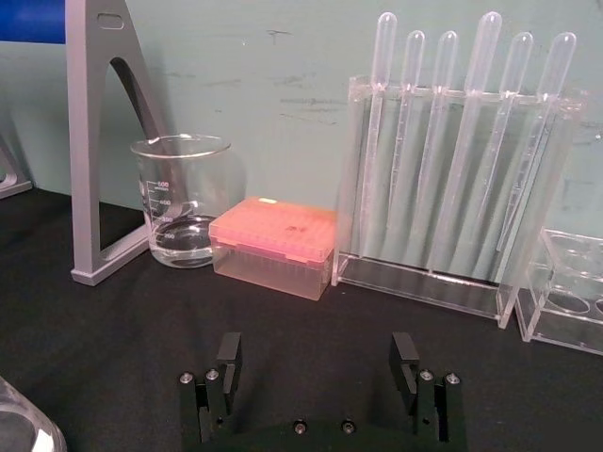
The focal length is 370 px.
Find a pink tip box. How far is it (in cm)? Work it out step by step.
Position in the image: (270, 244)
Opposite edges: (209, 232), (332, 257)
Span in pixels = √((332 - 209)² + (257 - 232)²) = 126 px
Physical span ≈ 11.8 cm
Depth = focal length · physical span / span in pixels = 370 · 11.8 / 126 = 34.7 cm
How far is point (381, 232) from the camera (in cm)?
38.8
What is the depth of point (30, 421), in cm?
18.7
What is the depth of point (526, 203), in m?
0.32
